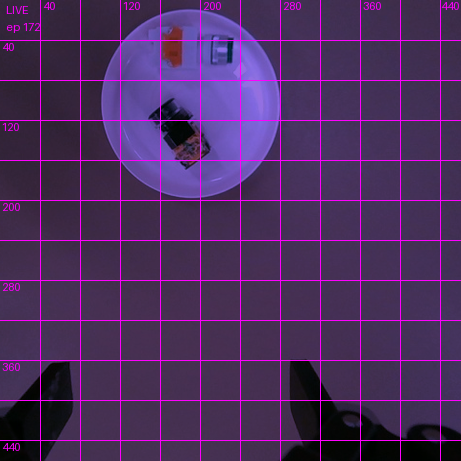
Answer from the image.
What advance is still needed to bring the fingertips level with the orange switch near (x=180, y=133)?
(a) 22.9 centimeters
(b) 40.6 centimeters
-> (a)
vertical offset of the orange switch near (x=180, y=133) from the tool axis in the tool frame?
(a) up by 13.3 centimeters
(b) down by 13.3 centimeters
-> (a)
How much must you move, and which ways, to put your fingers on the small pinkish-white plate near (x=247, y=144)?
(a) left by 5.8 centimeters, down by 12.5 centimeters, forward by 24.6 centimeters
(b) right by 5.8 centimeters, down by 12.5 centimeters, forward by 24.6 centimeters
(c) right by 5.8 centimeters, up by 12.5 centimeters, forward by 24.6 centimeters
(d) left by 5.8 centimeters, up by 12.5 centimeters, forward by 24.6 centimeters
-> (c)
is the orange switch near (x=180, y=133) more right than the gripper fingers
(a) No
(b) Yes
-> (a)
